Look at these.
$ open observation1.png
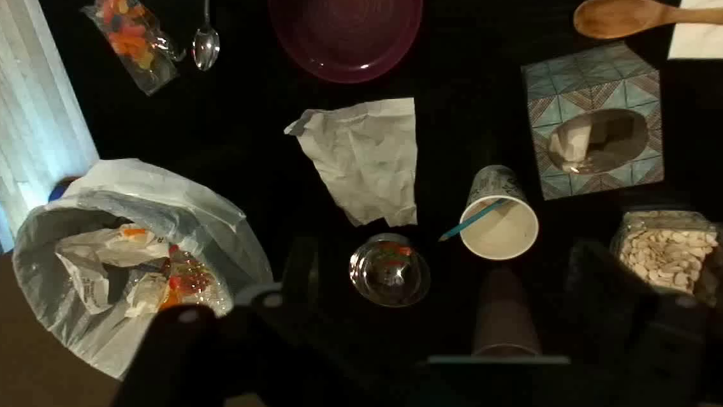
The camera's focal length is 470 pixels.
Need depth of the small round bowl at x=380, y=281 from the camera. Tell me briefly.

Looks like 71.0 centimeters.

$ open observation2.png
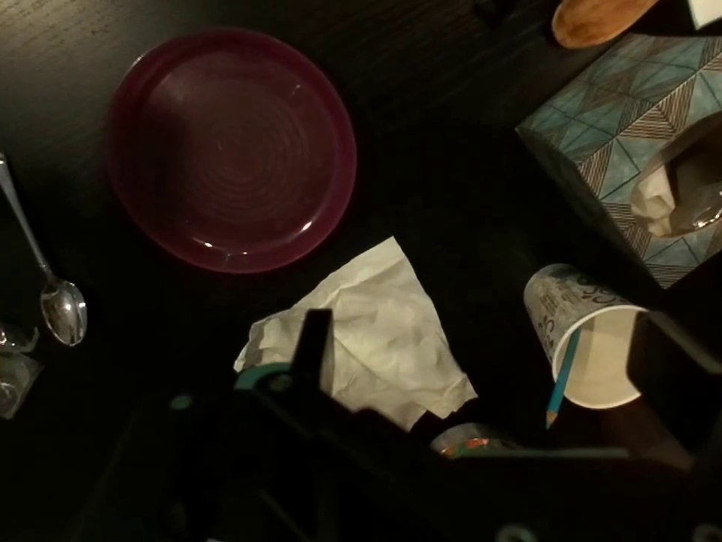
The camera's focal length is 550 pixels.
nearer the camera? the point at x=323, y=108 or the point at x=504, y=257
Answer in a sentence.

It's the point at x=323, y=108.

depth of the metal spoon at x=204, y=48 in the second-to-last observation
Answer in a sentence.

Its depth is about 61.3 centimeters.

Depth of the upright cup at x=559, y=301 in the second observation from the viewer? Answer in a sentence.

The camera is 42.8 centimeters from the upright cup at x=559, y=301 in the second observation.

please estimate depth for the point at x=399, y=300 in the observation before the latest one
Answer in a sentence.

I'd say 70.4 centimeters.

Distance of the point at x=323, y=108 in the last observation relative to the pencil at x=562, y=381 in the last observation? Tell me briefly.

Roughly 26.9 centimeters.

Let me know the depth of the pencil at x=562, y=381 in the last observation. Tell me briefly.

39.5 centimeters or so.

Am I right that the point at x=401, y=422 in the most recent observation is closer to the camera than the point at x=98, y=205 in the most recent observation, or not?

no

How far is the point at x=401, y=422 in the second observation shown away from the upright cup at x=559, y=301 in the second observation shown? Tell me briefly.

Approximately 21.0 centimeters.

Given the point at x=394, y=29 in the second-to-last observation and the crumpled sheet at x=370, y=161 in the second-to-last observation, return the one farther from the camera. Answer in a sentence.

I think the crumpled sheet at x=370, y=161 in the second-to-last observation.

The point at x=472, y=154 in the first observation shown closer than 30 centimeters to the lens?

no

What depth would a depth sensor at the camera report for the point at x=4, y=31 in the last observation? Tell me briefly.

Approximately 39.9 centimeters.

